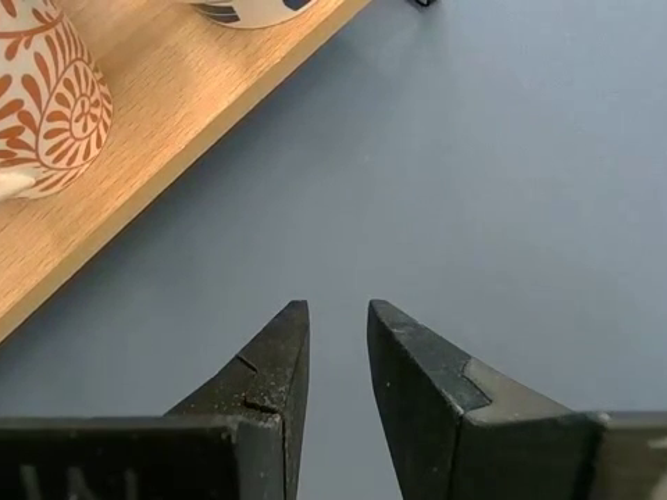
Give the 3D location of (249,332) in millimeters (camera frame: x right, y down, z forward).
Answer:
(-36, 35, 190)

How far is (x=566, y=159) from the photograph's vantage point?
7.51 inches

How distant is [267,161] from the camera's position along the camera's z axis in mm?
205

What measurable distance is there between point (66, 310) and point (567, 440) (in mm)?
218

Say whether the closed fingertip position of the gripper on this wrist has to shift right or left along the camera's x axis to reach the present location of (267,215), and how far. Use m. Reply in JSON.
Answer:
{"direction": "left", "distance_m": 0.033}

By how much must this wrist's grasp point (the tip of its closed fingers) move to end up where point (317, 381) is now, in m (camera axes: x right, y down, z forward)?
(-0.010, 0.035, 0.075)

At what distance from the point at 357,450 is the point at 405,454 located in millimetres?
104

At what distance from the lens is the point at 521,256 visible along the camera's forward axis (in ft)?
0.607

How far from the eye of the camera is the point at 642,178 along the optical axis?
0.186m

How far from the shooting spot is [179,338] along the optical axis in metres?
0.194

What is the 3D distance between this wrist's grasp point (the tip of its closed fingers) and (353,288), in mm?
80

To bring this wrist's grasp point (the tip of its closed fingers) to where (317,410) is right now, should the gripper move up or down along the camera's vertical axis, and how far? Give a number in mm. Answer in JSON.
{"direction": "down", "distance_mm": 46}

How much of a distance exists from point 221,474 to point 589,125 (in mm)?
207

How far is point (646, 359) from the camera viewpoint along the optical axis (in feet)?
0.571

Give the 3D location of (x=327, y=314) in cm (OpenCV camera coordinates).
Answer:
(-0.3, 2.7, 18.8)

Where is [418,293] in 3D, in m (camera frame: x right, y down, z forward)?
(0.034, 0.018, 0.186)

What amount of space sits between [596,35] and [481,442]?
20.5 cm

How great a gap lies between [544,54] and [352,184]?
10.0 centimetres

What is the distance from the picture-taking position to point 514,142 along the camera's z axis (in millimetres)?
194

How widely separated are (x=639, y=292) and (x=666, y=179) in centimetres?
4.7

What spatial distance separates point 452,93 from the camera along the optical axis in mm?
201

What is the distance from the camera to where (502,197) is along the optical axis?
190 mm
